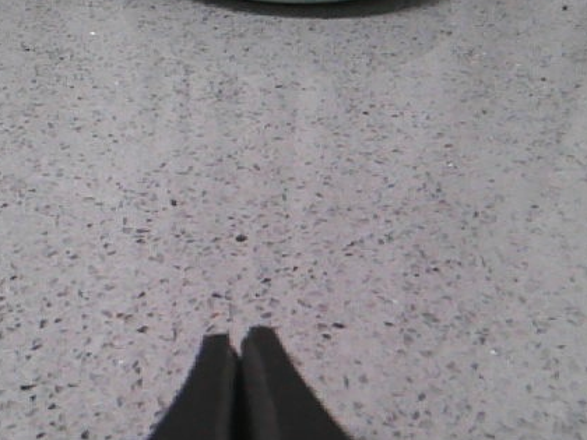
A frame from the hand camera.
For the point at (x=41, y=338) versus the point at (x=257, y=429), the deeper object is the point at (x=41, y=338).
In the real scene, the point at (x=41, y=338) and the point at (x=224, y=338) are separated by 8.2cm, point to point.
The point at (x=355, y=225) appears at a camera distance of 21.5cm.
The z-distance from the camera to the point at (x=182, y=298) is 18.6cm.
The depth of the point at (x=119, y=419) exceeds that of the point at (x=224, y=338) by 4.5cm.
